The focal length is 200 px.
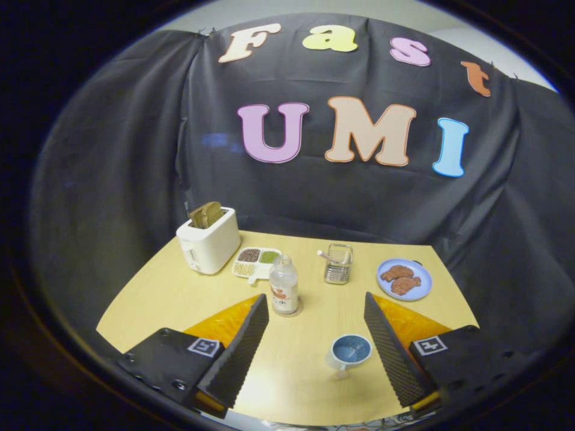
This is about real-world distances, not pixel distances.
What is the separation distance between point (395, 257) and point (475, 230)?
577 millimetres

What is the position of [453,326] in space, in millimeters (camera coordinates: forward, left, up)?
(304, -437, -356)

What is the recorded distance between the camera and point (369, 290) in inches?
20.01

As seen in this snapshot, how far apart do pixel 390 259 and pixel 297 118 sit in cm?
70.7

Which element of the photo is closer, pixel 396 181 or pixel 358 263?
pixel 358 263

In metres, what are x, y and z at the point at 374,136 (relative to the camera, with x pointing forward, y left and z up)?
(0.665, -0.329, 0.369)

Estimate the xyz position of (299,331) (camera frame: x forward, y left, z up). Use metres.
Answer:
(0.392, -0.016, -0.316)

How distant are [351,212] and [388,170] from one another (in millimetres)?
268

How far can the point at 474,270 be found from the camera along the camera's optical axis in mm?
670

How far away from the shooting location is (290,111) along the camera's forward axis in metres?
0.686

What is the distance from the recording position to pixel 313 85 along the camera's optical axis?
2.005 ft

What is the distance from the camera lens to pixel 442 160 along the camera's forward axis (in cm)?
63.0

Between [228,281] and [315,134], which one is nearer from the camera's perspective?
[228,281]

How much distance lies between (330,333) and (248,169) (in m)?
0.766

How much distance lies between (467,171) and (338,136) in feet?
2.106

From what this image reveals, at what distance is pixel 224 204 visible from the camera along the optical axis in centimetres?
93.7

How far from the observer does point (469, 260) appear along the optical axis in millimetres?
720

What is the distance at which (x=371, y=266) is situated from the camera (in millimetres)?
608

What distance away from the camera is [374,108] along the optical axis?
0.610 meters

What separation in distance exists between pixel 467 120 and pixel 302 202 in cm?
92.0

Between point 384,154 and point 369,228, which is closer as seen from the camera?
point 384,154
